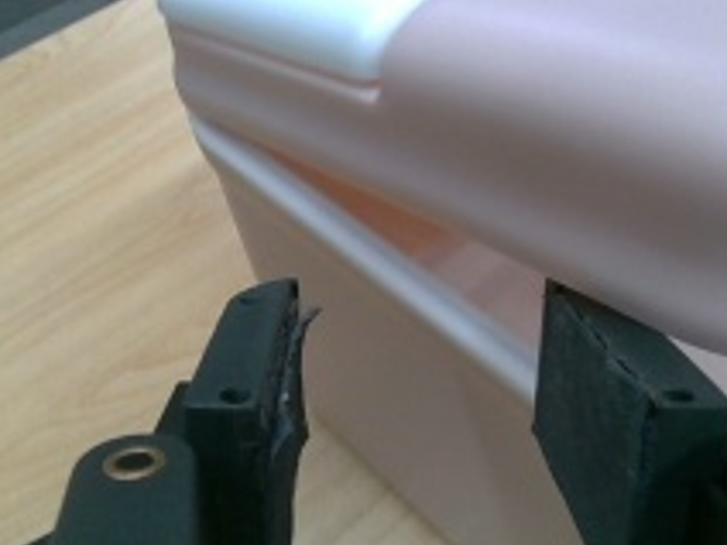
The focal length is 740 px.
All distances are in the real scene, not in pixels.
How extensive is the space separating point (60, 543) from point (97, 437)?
0.717 ft

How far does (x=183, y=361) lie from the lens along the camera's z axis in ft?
0.91

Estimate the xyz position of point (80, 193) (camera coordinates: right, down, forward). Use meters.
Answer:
(-0.131, -0.036, 0.341)

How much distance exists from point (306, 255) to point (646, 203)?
0.361 ft

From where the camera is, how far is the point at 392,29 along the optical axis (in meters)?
0.10

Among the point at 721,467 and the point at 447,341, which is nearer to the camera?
the point at 721,467

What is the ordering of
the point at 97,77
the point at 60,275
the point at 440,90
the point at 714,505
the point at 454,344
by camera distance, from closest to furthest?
the point at 714,505
the point at 440,90
the point at 454,344
the point at 60,275
the point at 97,77

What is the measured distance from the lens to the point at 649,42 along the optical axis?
8.2 centimetres

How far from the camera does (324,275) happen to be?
181 millimetres

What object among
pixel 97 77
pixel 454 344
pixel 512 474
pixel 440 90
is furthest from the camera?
pixel 97 77

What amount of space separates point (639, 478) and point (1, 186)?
346 millimetres

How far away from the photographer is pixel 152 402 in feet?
0.88

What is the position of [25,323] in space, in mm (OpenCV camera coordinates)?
(-137, 21, 295)

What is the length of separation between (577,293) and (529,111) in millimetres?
24

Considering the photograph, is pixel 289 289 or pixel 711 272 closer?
pixel 711 272

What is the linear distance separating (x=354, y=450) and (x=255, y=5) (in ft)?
0.51

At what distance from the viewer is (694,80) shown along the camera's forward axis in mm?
77

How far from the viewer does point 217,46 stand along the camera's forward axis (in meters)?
0.15

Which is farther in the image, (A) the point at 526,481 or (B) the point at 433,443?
(B) the point at 433,443

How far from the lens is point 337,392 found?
0.732 ft

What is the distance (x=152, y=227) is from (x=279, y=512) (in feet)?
0.86

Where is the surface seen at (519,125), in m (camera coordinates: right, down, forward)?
(0.018, -0.017, 0.089)

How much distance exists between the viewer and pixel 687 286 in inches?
3.22
